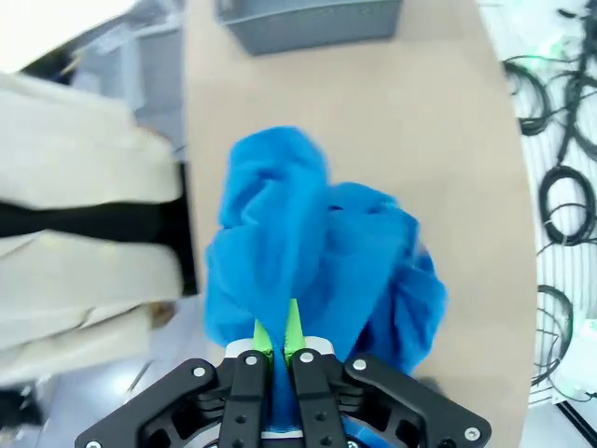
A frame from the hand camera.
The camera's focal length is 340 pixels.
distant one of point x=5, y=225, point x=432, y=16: point x=432, y=16
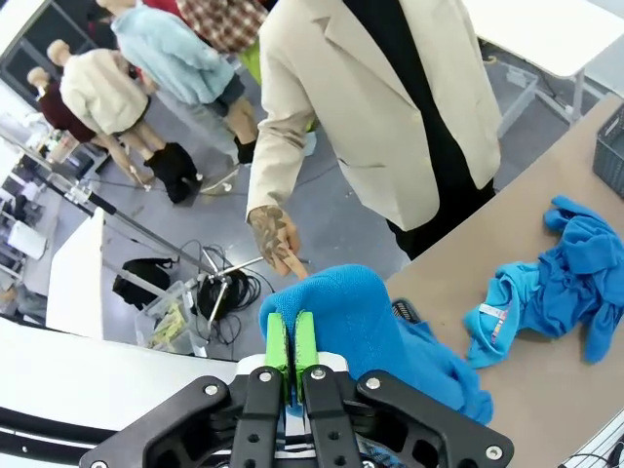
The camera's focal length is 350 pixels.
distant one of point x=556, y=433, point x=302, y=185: point x=302, y=185
